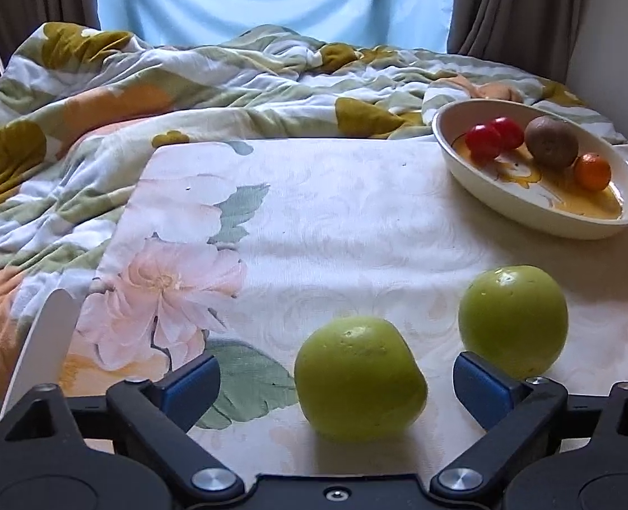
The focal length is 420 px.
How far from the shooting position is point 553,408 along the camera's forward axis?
78 millimetres

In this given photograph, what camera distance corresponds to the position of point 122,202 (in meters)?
0.60

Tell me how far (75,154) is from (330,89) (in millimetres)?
574

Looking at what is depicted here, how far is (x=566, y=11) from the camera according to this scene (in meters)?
1.05

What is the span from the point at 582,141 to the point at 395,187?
8.21 inches

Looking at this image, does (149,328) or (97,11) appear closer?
(149,328)

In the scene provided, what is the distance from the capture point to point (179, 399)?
0.11 metres

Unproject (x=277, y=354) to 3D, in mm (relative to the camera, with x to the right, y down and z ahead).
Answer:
(-18, 46, 192)

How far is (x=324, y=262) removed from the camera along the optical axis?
237mm

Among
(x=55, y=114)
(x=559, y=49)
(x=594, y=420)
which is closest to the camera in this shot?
(x=594, y=420)

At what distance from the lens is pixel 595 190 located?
28.8 centimetres

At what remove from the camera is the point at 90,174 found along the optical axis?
0.60 meters

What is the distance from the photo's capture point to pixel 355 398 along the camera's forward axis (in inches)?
5.39

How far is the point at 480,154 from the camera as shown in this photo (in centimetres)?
31.3

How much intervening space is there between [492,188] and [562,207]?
8.3cm

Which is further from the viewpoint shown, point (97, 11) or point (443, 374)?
point (97, 11)

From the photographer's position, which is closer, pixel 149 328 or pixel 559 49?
pixel 149 328

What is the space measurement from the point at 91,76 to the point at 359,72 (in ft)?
2.12

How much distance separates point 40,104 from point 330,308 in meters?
0.91

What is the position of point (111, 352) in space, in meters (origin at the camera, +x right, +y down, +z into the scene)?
(-0.100, 0.048, 0.186)

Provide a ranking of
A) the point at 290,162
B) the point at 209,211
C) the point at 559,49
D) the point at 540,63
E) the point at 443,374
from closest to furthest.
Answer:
the point at 443,374 → the point at 209,211 → the point at 290,162 → the point at 559,49 → the point at 540,63

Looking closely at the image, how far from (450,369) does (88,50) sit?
982 millimetres

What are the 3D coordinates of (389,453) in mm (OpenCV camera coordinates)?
(30, 81, 155)
